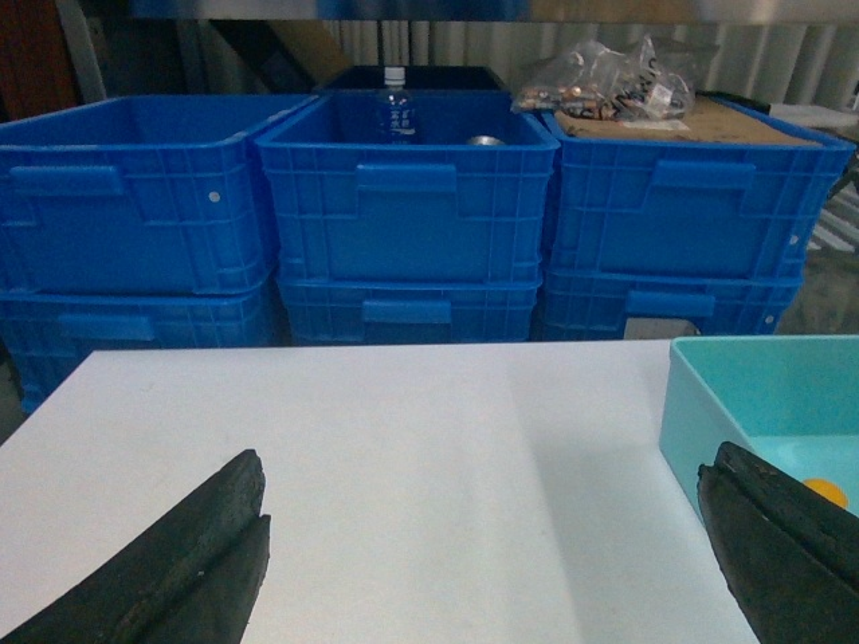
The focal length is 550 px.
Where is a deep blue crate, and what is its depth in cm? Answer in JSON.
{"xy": [726, 211], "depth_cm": 61.6}
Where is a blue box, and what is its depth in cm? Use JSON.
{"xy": [341, 311], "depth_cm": 64.8}
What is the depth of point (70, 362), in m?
0.638
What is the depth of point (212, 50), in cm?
125.7
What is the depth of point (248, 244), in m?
0.582
